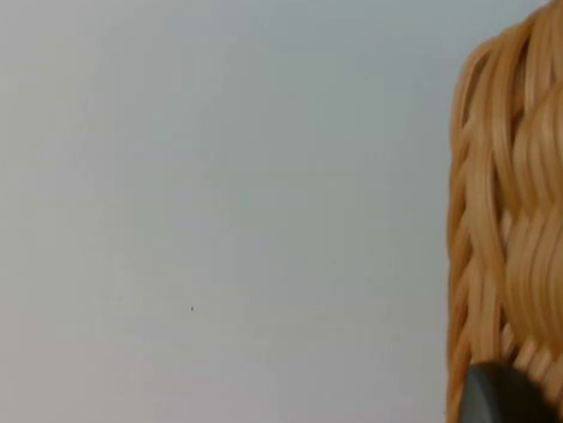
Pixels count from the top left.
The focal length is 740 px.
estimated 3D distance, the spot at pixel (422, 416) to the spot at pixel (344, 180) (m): 0.090
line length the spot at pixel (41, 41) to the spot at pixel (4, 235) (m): 0.063
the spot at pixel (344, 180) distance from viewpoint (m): 0.274
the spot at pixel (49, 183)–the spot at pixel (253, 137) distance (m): 0.072
